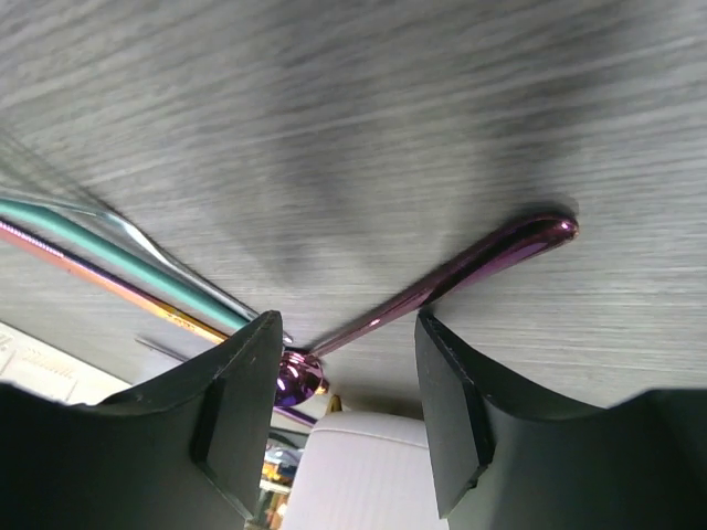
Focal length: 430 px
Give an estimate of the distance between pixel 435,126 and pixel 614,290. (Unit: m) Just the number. 0.066
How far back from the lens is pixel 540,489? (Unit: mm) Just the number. 55
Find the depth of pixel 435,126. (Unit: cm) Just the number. 7.7
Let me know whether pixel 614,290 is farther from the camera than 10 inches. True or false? False.
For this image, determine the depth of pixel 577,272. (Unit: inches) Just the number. 4.1
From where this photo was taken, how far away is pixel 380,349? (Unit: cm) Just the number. 18.8
